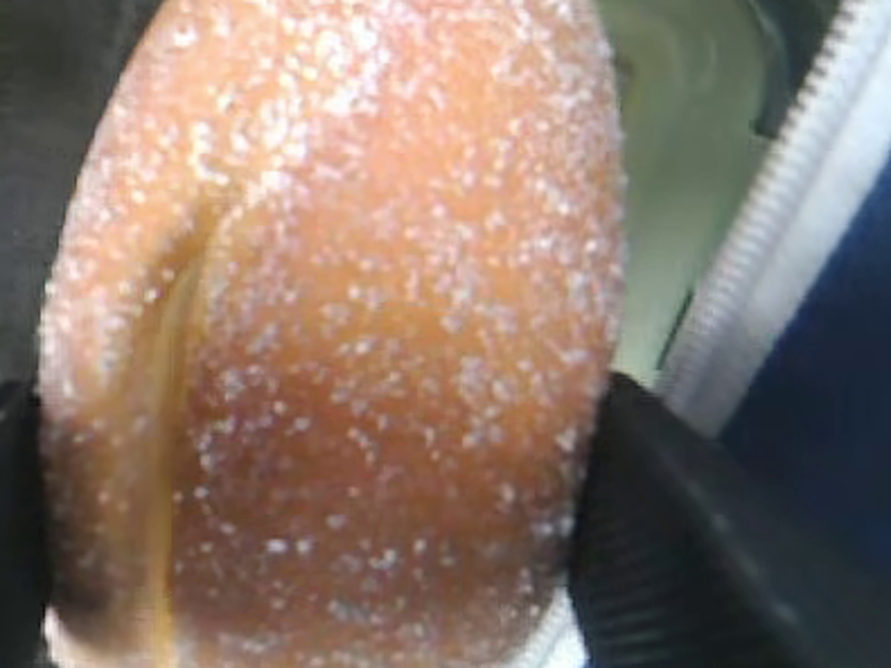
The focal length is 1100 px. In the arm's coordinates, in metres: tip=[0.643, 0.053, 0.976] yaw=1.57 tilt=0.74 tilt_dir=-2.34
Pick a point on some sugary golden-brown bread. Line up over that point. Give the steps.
Sugary golden-brown bread: pixel (341, 308)
Where the gripper would land: (310, 453)
Gap right in the image ≈ 0.017 m
Gap up in the image ≈ 0.016 m
Image right, in the arm's axes = (cos(yaw), sin(yaw)) = (cos(1.57), sin(1.57)) = (0.001, 1.000)
Image up, in the arm's axes = (-sin(yaw), cos(yaw)) = (-1.000, 0.001)
Move = gap right × image right + gap up × image up = 0.017 × (0.001, 1.000) + 0.016 × (-1.000, 0.001) = (-0.016, 0.017) m
New position = tip + move = (0.643, 0.053) + (-0.016, 0.017) = (0.627, 0.070) m
Length of the move = √((-0.016)² + 0.017²) = 0.023 m
Already lined up (within 0.02 m)? 0.023 ≥ 0.02, so no
